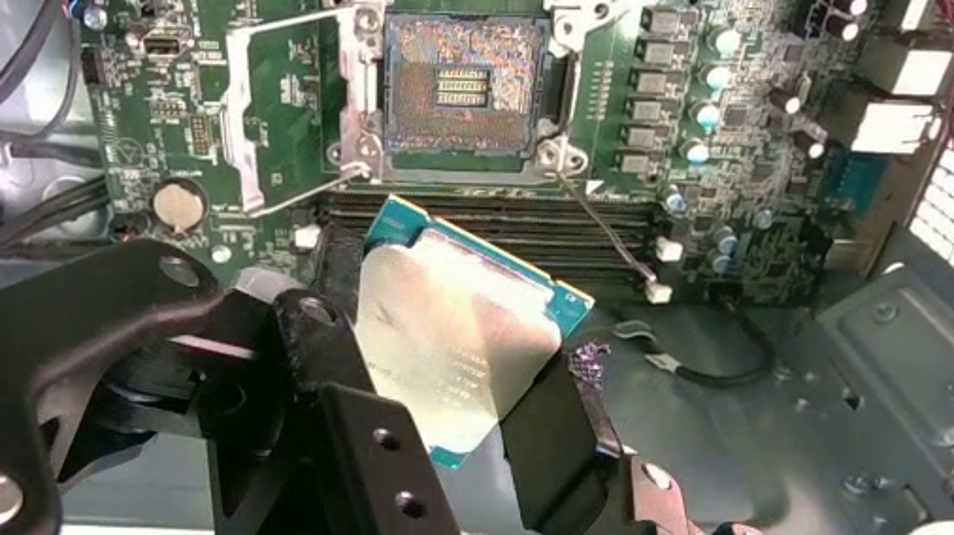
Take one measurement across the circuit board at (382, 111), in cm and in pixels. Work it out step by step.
Physical span ≈ 27.9 cm
Edges: (95, 111), (822, 111)
Apparent span = 822 - 95 = 727 px
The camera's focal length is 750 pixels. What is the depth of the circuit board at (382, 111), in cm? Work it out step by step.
Distance = focal length * physical span / apparent span = 750 * 27.9 / 727 = 28.8 cm
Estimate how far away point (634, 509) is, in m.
0.106
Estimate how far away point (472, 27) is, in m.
0.265
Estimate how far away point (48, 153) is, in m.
0.314
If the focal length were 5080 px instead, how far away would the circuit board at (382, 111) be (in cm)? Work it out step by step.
Distance = focal length * physical span / apparent span = 5080 * 27.9 / 727 = 195.0 cm
